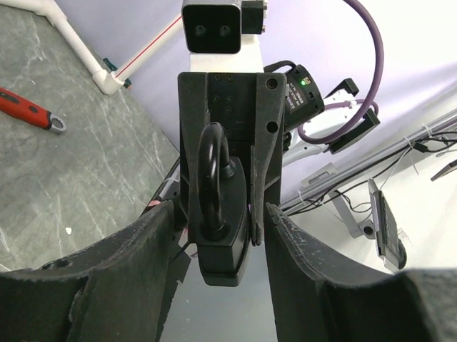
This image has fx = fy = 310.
> How far forward along the gripper's axis does the red-handled wrench at (8, 102) sit relative to the gripper's fingertips?
10.0 inches
> Relative to where the hand is now, is the red-handled wrench at (8, 102) left or right?
left
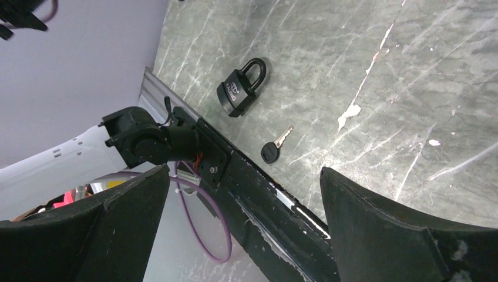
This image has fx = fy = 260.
> How far forward along the gripper's axis does the small black padlock at (235, 89) sit relative to the gripper's fingertips?
8.3 inches
> Relative to where the hand is now, is the small black padlock at (235, 89) left or right?
left
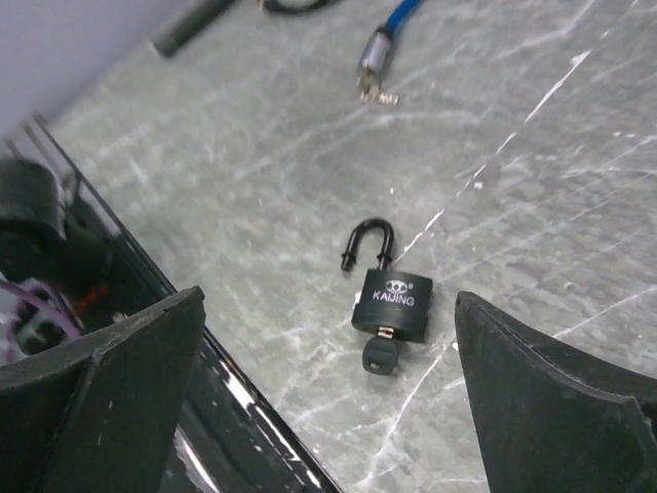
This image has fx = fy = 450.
> How far forward along the gripper's axis does the black padlock at (389, 315) sit relative to the gripper's fingertips?
3.6 inches
> Relative to where the hand is now, is the black padlock at (389, 315) left or right?
right
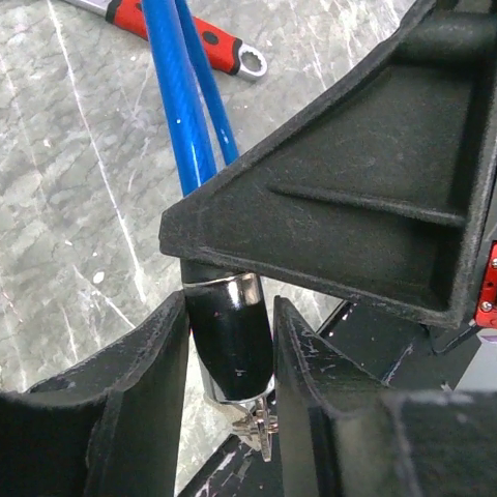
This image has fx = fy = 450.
> How far forward along the gripper's axis does the red-handled wrench at (236, 59) sit relative to the gripper's fingertips?
10.7 inches
